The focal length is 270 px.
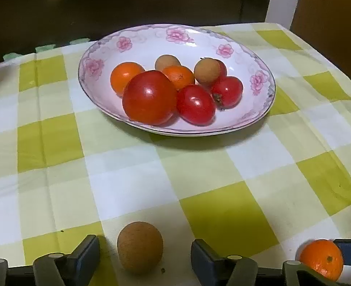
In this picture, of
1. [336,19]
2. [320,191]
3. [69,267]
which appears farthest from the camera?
[336,19]

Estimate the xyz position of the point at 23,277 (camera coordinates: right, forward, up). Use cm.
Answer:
(-5.3, 7.5, -4.6)

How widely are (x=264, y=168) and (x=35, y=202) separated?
0.572 ft

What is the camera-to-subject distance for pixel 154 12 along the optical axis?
33.3cm

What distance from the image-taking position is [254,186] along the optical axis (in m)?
0.197

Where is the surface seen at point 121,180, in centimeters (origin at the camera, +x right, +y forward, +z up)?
(-3.8, 18.6, -2.6)

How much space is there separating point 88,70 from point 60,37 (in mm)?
126

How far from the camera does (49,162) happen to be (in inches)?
7.43

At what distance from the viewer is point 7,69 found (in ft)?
0.881

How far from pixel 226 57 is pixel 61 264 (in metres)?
0.260

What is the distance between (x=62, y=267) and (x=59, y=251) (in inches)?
2.38

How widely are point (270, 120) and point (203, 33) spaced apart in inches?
4.94

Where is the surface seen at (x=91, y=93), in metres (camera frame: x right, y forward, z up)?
(-0.064, 0.202, 0.040)

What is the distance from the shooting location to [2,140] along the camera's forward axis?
0.198 m

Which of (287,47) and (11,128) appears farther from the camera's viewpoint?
(287,47)

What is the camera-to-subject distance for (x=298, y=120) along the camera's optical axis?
0.839ft

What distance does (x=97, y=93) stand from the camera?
218 millimetres

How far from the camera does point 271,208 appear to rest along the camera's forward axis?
18.5 centimetres

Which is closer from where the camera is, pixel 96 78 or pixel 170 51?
pixel 96 78

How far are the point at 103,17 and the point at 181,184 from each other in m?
0.245

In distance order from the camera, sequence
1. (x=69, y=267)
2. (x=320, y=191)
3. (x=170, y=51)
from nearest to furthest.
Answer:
(x=69, y=267), (x=320, y=191), (x=170, y=51)

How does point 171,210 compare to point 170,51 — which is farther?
point 170,51

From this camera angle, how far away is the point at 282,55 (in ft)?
1.110
